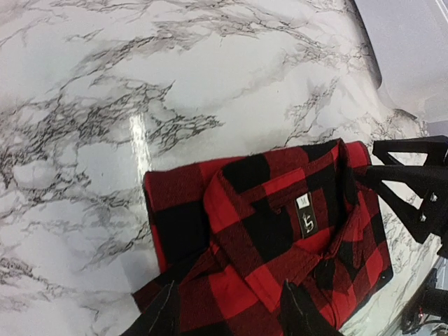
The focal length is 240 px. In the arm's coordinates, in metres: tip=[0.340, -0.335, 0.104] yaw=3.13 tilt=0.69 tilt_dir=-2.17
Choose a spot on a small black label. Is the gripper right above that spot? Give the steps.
Small black label: at (306, 216)
Going straight down, the gripper lands at: (188, 259)
Offset right in the image ≈ 0.098 m
Offset up in the image ≈ 0.027 m
Image right, in the arm's axes = (cos(yaw), sin(yaw)) = (cos(3.13), sin(3.13)) = (-1.000, 0.012)
Image up, in the arm's axes = (-sin(yaw), cos(yaw)) = (-0.012, -1.000)
Move = offset right · image right + offset up · image up = 0.098 · (-1.000, 0.012) + 0.027 · (-0.012, -1.000) = (-0.098, -0.026) m
Target = tip + move = (0.340, -0.335) + (-0.098, -0.026) = (0.242, -0.361) m
Length of the move = √((-0.098)² + (-0.026)²) = 0.101 m
Lined up (within 0.02 m)? 0.101 ≥ 0.02, so no
